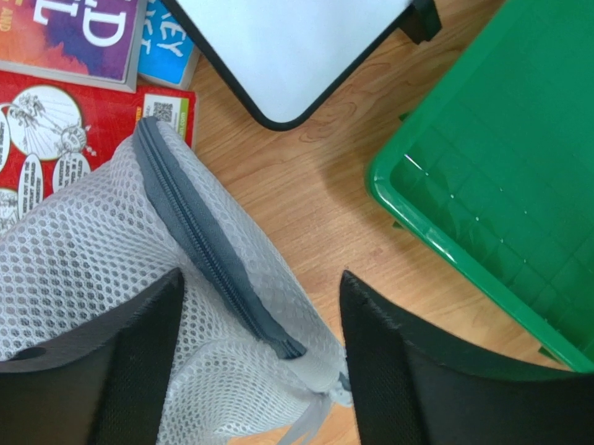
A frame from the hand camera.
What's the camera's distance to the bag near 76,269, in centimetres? Depth: 14.3 cm.
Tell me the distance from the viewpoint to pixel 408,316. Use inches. Depth: 4.0 in.
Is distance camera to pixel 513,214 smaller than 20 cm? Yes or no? No
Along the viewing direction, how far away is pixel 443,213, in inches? 11.8 in from the camera.
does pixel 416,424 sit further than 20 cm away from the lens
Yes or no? No
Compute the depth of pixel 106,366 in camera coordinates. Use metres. Roughly 0.072 m.
